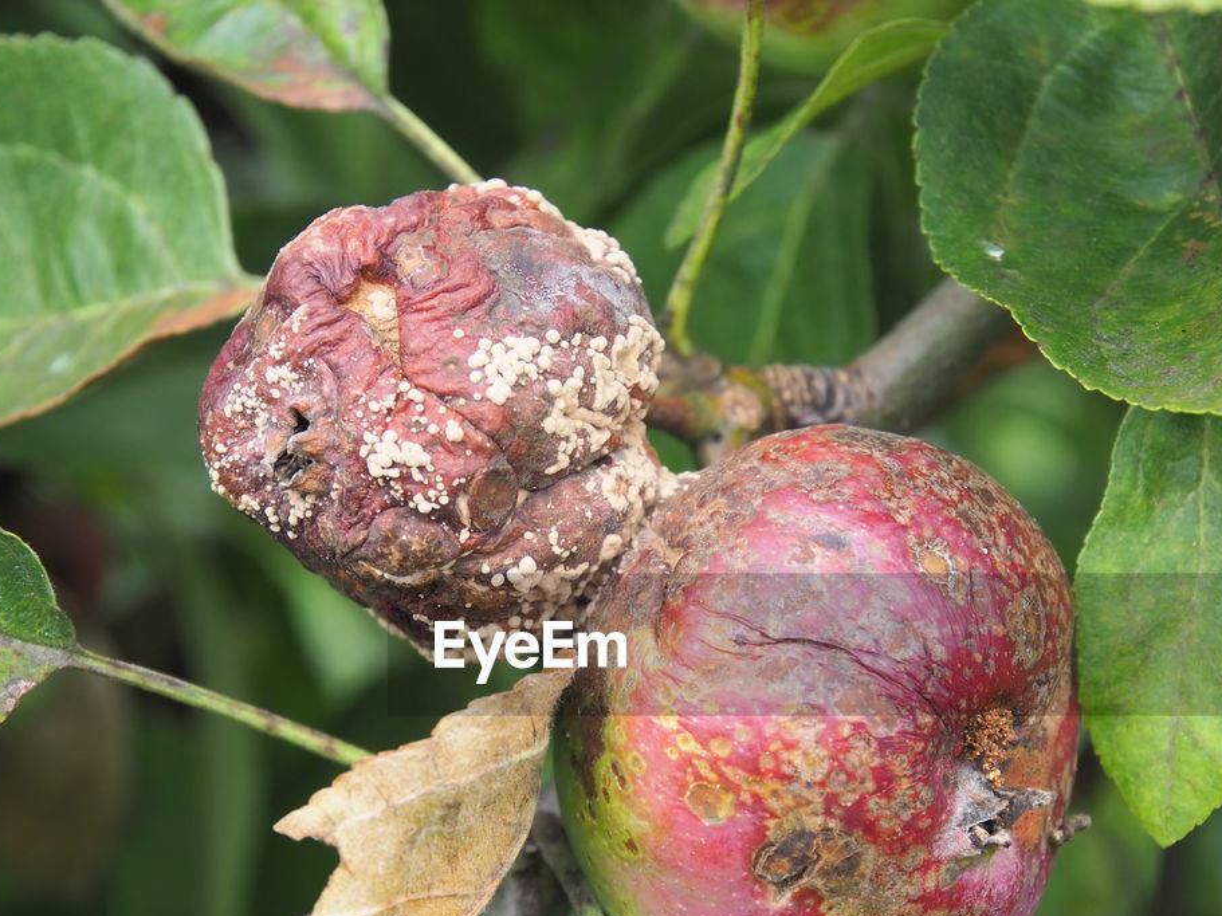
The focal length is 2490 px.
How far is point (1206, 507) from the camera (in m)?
0.289
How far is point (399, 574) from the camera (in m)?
0.281
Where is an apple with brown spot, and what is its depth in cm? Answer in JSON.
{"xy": [824, 730], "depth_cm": 26.9}
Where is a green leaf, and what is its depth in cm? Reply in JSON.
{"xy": [1191, 622], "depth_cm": 28.5}
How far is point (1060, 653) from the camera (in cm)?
28.6
